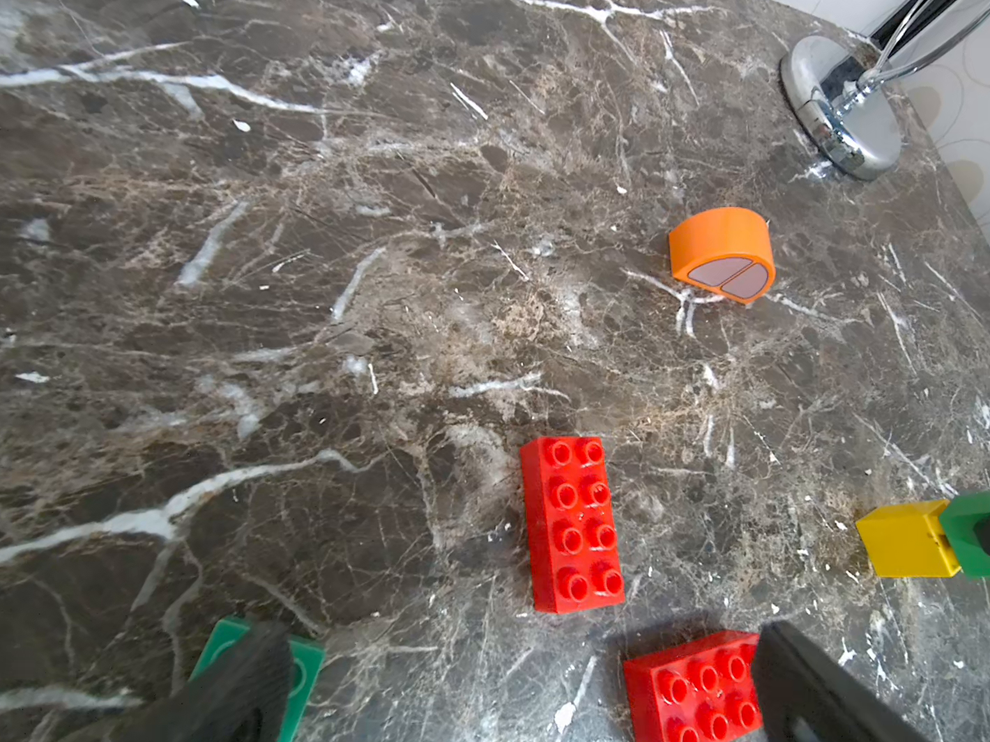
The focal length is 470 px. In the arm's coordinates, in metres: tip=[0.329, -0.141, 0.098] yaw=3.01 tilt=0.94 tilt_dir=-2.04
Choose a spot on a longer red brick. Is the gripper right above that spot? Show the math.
Longer red brick: pixel (572, 524)
Going straight down, the gripper lands at: (417, 627)
Gap right in the image ~ 0.056 m
Gap up in the image ~ 0.035 m
Image right, in the arm's axes = (cos(yaw), sin(yaw)) = (cos(3.01), sin(3.01)) = (-0.991, 0.131)
Image up, in the arm's axes = (-sin(yaw), cos(yaw)) = (-0.131, -0.991)
Move = gap right * image right + gap up * image up = 0.056 * (-0.991, 0.131) + 0.035 * (-0.131, -0.991) = (-0.060, -0.027) m
Target = tip + move = (0.329, -0.141) + (-0.060, -0.027) = (0.269, -0.168) m
Length of the move = sqrt((-0.060)**2 + (-0.027)**2) = 0.066 m
Lined up (within 0.02 m)? 0.066 >= 0.02, so no
